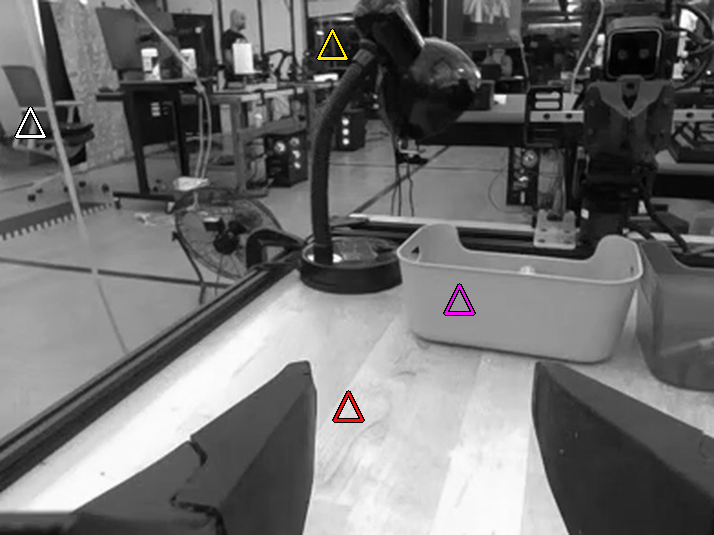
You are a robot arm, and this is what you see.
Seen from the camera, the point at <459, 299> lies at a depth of 49.3 centimetres.
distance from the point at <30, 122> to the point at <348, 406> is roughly 569.8 centimetres
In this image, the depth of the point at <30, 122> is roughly 517.7 centimetres.
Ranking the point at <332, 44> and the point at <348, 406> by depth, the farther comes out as the point at <332, 44>.
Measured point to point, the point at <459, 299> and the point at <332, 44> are 499.7 centimetres apart.
